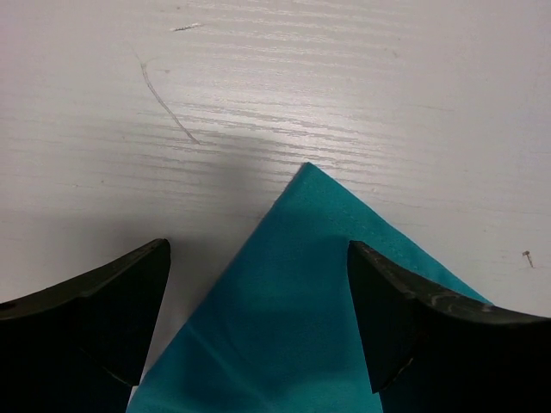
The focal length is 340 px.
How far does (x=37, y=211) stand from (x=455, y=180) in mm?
196

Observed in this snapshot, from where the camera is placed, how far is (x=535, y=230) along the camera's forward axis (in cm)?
17.2

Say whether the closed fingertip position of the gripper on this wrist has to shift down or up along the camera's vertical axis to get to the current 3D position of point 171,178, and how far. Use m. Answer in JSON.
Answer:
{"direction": "up", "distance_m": 0.032}

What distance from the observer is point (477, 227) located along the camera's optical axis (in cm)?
16.9

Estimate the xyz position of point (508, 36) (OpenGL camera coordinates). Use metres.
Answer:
(0.116, 0.085, -0.159)

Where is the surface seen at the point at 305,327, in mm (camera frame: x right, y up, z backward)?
(18, -55, -160)

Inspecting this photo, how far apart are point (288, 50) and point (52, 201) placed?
125mm

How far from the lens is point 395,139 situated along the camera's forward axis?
159mm

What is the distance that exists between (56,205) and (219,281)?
0.262 ft

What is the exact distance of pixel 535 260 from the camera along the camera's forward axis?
0.174 m

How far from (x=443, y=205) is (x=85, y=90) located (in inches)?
6.87

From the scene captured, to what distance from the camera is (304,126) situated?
6.06 inches

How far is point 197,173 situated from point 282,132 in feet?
0.141

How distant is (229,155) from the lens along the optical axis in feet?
0.499

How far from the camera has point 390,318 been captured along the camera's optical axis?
0.094 m

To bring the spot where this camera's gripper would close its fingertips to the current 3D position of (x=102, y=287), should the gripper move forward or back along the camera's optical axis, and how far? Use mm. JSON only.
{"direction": "back", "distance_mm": 58}

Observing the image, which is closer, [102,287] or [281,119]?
[102,287]

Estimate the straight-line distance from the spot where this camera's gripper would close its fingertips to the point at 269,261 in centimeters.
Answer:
1.1

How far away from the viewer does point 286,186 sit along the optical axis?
156 mm

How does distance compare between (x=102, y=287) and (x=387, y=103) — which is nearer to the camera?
(x=102, y=287)

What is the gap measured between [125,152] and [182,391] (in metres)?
0.115

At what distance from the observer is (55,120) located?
14.3 centimetres

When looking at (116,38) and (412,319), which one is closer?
(412,319)

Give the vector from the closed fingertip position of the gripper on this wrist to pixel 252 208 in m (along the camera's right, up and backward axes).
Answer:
(-0.002, 0.018, -0.006)

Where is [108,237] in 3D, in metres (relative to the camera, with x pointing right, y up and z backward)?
(-0.072, -0.011, -0.151)
